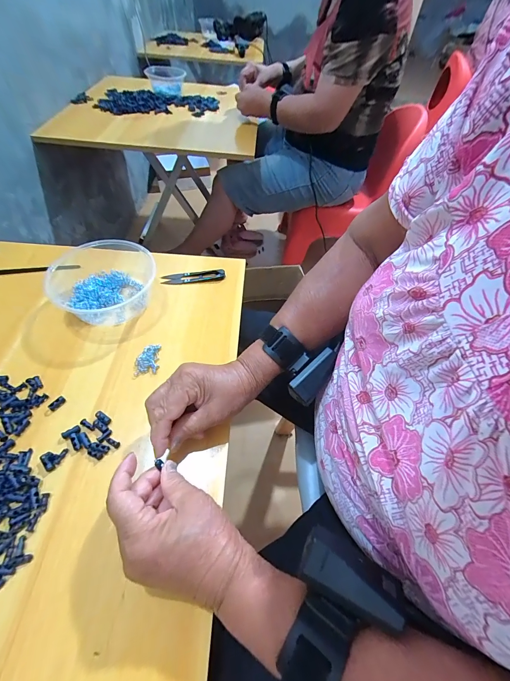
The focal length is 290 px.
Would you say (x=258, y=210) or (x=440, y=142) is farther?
(x=258, y=210)

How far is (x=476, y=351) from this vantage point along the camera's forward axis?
16.5 cm

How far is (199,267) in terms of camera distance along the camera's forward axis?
1.644 ft

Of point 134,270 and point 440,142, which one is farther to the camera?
point 134,270

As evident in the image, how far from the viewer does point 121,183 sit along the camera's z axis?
127.9 centimetres

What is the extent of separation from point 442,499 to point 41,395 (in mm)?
409

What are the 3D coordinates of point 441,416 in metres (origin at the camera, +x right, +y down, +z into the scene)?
(0.114, 0.046, 0.179)

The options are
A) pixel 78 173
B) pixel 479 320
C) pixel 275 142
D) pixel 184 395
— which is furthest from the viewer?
pixel 275 142

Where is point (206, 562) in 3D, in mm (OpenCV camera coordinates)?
(-37, 169, 224)

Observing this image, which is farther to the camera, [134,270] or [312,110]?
[312,110]

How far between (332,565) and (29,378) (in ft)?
1.254

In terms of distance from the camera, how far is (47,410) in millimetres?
344

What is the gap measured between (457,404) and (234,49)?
2.007 m

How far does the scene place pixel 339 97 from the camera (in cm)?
74.5

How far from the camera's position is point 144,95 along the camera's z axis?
0.904 metres

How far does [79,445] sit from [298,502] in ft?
1.987

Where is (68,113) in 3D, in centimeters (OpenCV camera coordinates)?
(-50.7, -61.5, 79.6)

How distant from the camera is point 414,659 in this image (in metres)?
0.179

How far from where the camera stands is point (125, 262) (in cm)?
50.7

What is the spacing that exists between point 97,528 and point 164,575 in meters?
0.102

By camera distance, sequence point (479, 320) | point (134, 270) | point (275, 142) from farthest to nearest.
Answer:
point (275, 142)
point (134, 270)
point (479, 320)

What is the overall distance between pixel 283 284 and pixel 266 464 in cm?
54.9

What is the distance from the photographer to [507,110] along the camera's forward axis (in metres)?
0.169
